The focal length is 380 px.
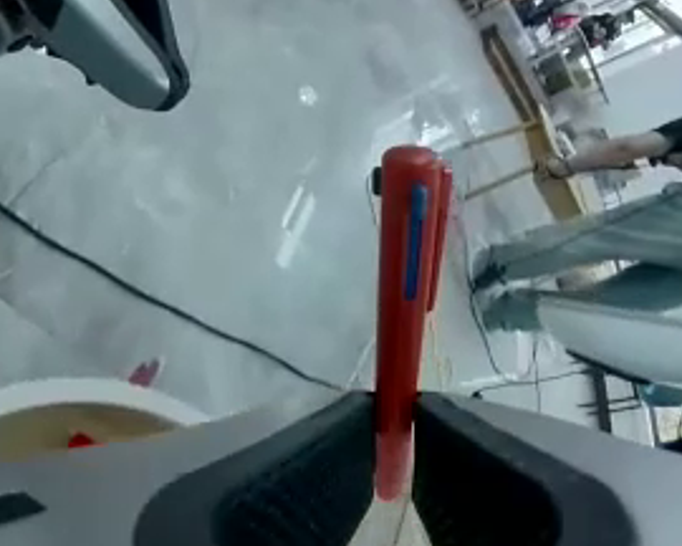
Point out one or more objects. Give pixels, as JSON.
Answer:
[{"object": "red handle", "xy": [405, 291]}]

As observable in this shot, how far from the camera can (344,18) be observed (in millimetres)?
1247

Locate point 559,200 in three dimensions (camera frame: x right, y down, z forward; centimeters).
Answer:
(96.7, -30.1, 151.2)

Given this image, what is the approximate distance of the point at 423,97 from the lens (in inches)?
63.53

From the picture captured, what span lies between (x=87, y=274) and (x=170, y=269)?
0.13 m

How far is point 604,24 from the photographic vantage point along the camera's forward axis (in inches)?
148.40

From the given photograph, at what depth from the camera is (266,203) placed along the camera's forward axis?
78.2 cm

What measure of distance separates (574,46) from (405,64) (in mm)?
4112

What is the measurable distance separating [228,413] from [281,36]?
92.9 centimetres

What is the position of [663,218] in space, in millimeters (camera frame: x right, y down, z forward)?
(961, -133, 910)

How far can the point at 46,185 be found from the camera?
473mm

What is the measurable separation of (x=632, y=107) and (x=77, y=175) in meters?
5.63

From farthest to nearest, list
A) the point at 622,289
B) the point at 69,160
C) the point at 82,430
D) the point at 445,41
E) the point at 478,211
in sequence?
the point at 445,41, the point at 478,211, the point at 622,289, the point at 69,160, the point at 82,430

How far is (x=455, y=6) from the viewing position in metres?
2.98

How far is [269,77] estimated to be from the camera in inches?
34.17

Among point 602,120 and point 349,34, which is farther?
point 602,120

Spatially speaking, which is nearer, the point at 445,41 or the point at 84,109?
the point at 84,109

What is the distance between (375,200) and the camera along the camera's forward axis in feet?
3.57
